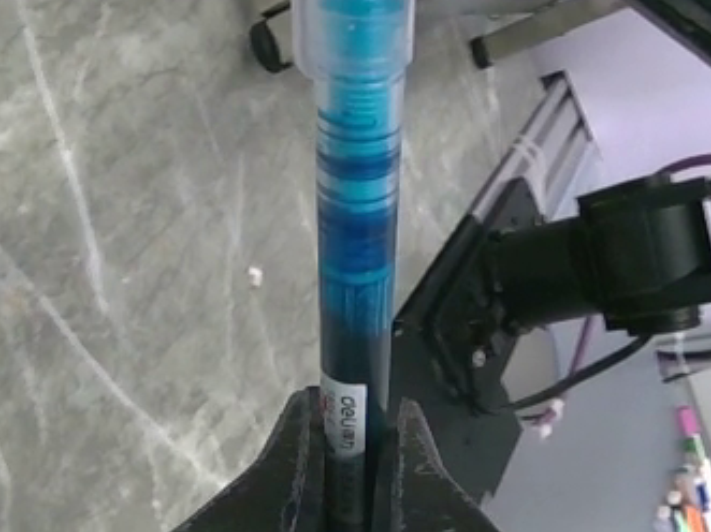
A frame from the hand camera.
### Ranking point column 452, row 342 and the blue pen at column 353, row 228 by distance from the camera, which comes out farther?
point column 452, row 342

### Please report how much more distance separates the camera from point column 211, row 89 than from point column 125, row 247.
5.7 cm

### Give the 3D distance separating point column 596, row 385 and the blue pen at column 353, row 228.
60.6 cm

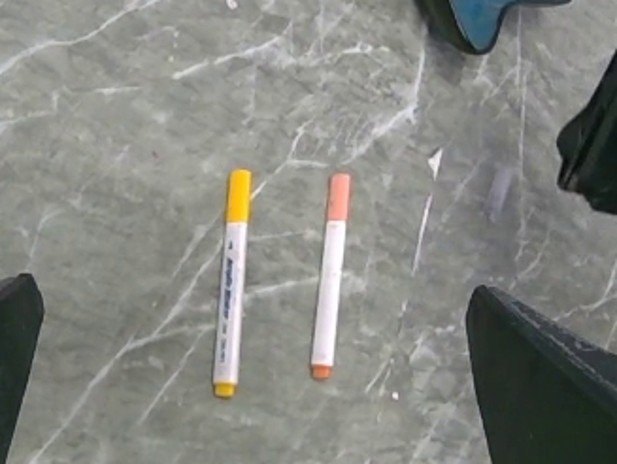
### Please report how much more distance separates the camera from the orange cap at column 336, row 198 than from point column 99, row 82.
7.0 cm

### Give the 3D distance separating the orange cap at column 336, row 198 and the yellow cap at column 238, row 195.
6.8 cm

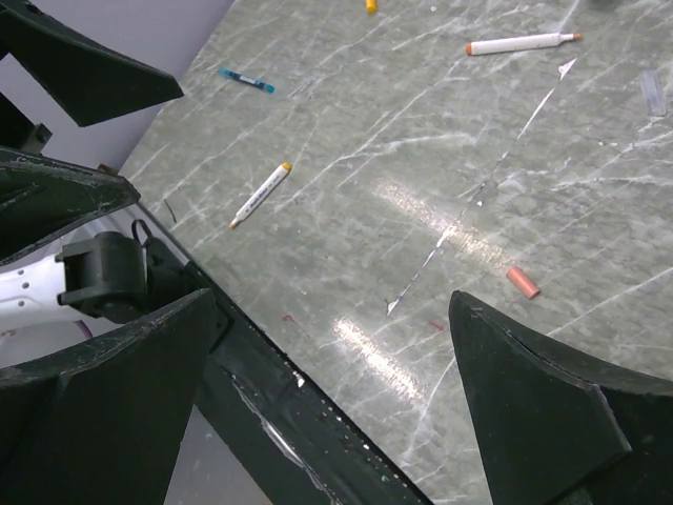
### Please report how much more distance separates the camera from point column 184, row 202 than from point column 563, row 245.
21.3 cm

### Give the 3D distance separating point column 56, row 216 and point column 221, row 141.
42.3 cm

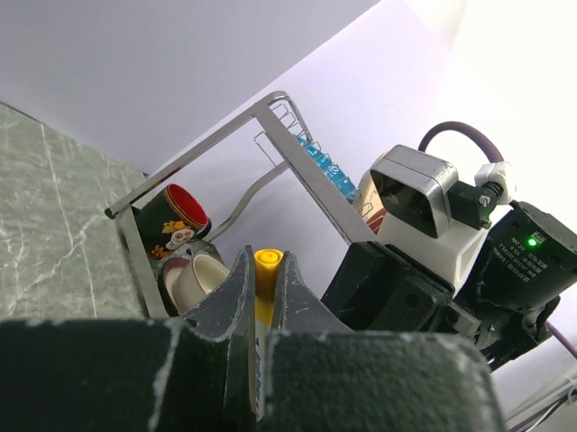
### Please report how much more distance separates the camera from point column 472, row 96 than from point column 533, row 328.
60.6 cm

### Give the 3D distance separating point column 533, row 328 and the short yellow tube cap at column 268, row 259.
25.1 cm

